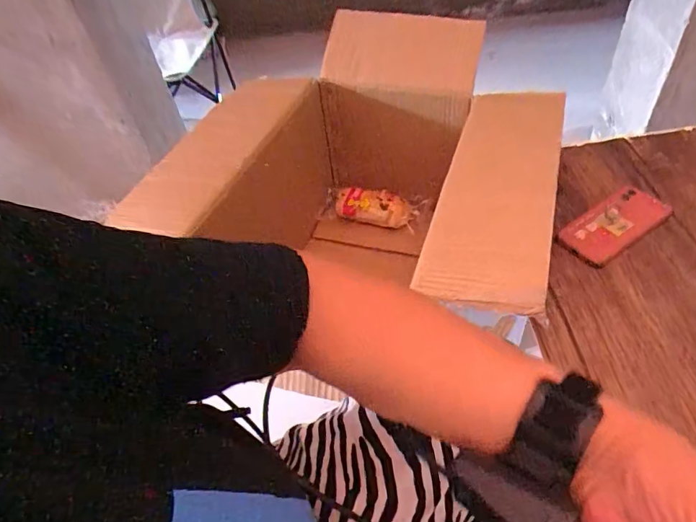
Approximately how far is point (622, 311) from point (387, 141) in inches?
19.16

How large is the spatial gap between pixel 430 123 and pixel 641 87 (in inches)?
31.31

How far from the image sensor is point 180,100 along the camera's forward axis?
1482 millimetres

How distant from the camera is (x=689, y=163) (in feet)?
2.224

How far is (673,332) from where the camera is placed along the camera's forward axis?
1.621ft

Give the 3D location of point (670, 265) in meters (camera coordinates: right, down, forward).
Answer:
(0.411, 0.006, 0.554)

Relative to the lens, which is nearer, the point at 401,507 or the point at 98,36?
the point at 401,507

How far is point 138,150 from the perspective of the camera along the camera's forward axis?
1175mm

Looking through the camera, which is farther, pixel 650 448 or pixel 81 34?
pixel 81 34

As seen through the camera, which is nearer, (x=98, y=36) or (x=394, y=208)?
(x=394, y=208)

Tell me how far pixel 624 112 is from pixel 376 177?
33.69 inches

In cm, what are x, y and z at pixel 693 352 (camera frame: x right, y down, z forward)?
(37.7, 10.0, 47.2)

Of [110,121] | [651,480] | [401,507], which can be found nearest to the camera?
[651,480]

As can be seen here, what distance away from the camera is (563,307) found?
21.50 inches

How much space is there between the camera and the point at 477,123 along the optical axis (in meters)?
0.666

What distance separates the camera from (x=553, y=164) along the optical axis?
0.541 meters

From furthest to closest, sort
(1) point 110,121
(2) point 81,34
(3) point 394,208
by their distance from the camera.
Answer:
(1) point 110,121
(2) point 81,34
(3) point 394,208

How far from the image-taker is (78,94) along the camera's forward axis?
1.116 m

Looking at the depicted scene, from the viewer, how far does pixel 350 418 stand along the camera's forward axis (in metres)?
0.422

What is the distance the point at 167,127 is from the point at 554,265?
0.986 meters

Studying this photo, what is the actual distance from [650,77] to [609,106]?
172 millimetres

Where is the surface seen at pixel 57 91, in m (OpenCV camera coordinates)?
(-0.640, -0.378, 1.103)

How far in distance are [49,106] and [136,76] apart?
199mm
